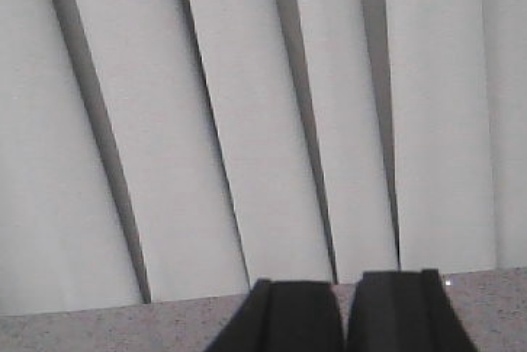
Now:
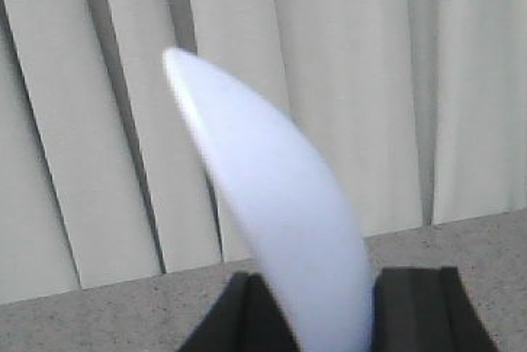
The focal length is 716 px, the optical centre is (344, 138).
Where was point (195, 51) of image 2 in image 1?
[386, 48]
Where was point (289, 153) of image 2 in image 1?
moved
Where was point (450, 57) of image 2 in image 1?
out of view
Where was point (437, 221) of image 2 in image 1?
out of view
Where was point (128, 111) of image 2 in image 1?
[308, 108]
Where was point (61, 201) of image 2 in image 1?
[235, 201]
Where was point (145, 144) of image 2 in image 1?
[325, 146]
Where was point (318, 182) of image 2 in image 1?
moved
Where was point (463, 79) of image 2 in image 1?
out of view
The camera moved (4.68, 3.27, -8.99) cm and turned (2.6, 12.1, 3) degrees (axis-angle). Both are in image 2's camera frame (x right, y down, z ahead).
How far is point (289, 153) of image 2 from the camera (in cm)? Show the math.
In image 1: it moved, so can't triangulate
Depth ≈ 10.5 cm
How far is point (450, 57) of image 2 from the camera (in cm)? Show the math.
In image 1: out of view, so can't triangulate
Depth ≈ 74.6 cm
